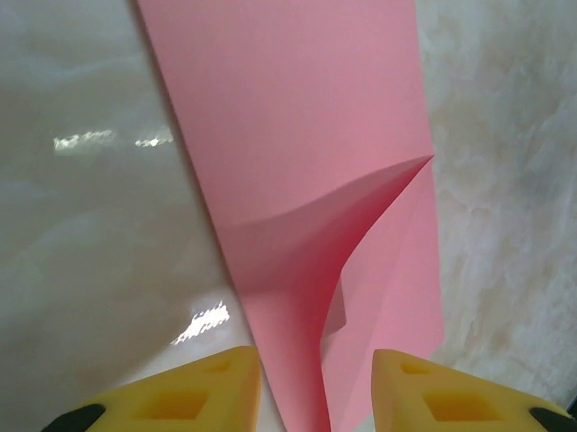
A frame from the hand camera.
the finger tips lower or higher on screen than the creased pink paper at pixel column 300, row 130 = lower
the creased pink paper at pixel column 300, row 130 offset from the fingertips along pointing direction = 5 centimeters
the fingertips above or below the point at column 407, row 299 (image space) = below
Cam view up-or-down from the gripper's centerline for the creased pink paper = up
